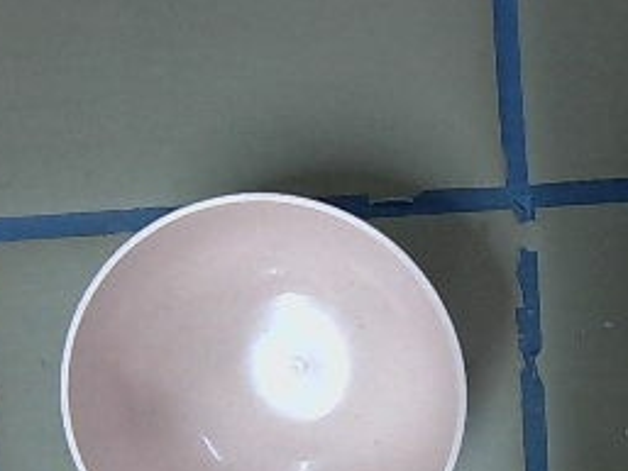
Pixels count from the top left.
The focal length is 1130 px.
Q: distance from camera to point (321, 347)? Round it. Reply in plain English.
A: Close to 47 centimetres.
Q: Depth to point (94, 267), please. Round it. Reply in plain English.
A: Around 49 centimetres.
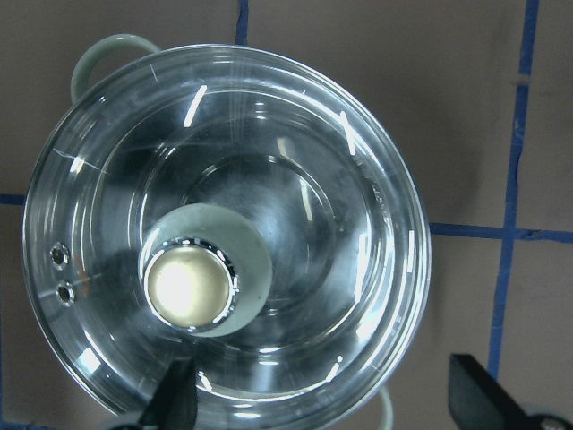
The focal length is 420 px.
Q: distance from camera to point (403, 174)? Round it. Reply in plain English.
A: Close to 24 centimetres.
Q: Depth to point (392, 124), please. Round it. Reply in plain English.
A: Around 36 centimetres.
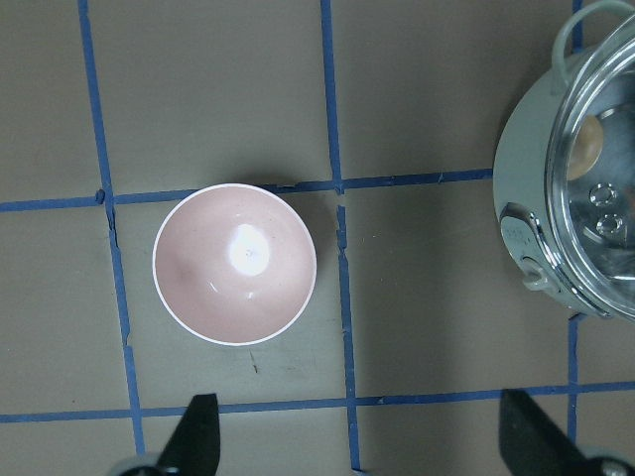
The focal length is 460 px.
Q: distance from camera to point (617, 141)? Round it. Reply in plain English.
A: Close to 42 centimetres.
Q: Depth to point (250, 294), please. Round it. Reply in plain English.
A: Around 48 centimetres.
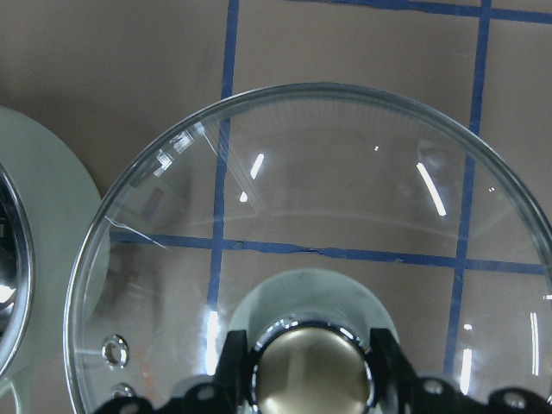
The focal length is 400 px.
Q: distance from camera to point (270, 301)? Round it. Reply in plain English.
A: Close to 16 centimetres.
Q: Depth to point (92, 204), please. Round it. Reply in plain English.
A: Around 34 centimetres.
